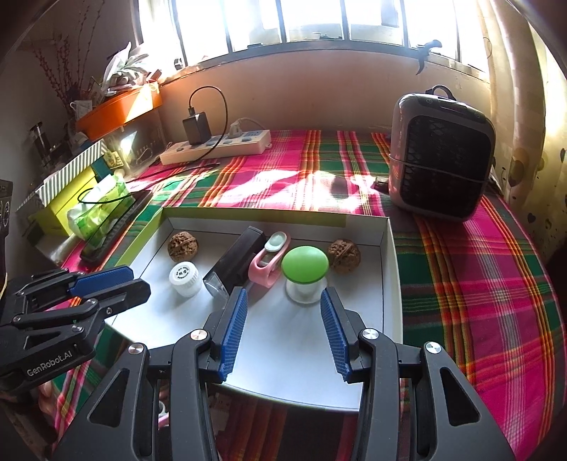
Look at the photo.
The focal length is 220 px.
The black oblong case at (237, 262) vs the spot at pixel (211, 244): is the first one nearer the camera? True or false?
True
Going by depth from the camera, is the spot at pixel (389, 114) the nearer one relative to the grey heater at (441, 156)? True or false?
False
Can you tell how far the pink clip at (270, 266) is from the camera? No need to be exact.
Around 17 centimetres
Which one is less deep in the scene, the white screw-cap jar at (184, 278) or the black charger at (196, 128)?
The white screw-cap jar
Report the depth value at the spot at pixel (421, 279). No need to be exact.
Around 16 centimetres
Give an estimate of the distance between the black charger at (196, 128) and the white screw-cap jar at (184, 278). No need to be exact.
Around 35 centimetres
